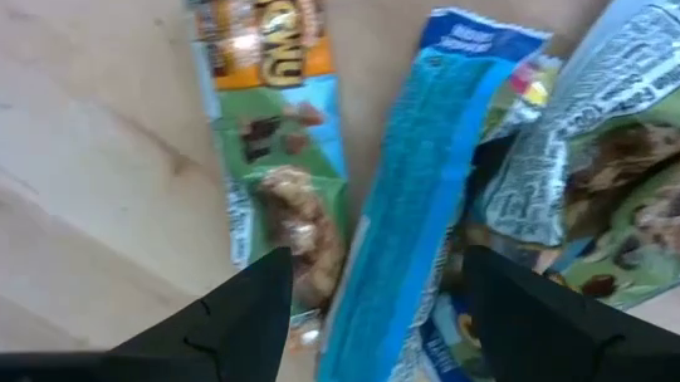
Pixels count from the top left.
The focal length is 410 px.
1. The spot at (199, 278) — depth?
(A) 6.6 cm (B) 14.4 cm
B
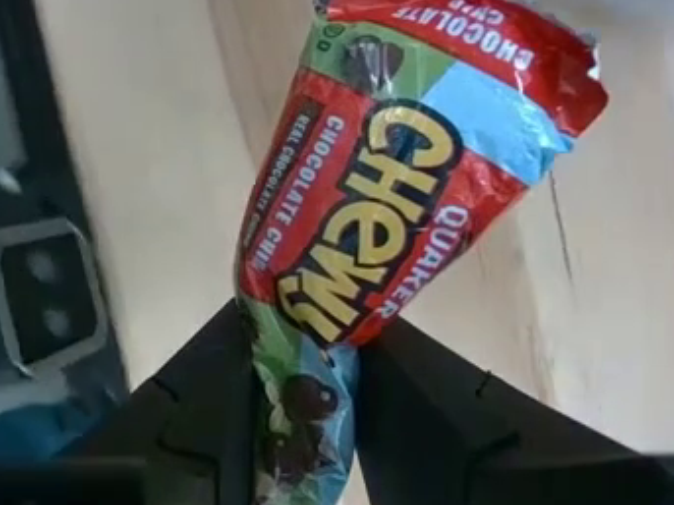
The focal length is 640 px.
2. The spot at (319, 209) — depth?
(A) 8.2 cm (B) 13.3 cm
A
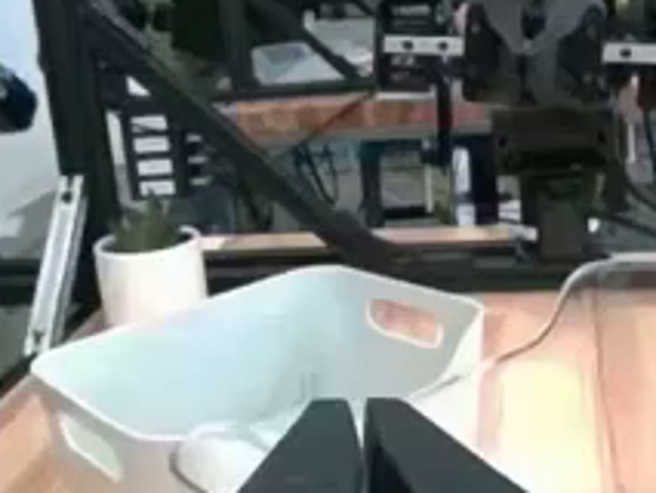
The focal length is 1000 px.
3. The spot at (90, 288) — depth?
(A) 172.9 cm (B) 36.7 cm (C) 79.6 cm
C
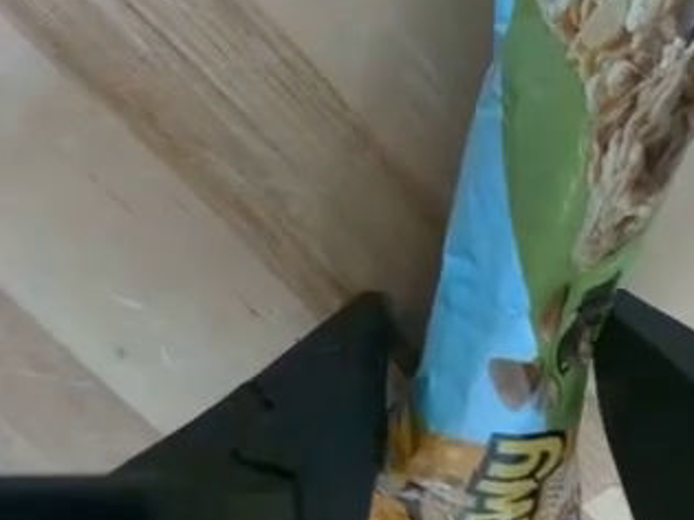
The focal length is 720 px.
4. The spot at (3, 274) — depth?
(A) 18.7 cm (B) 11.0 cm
B
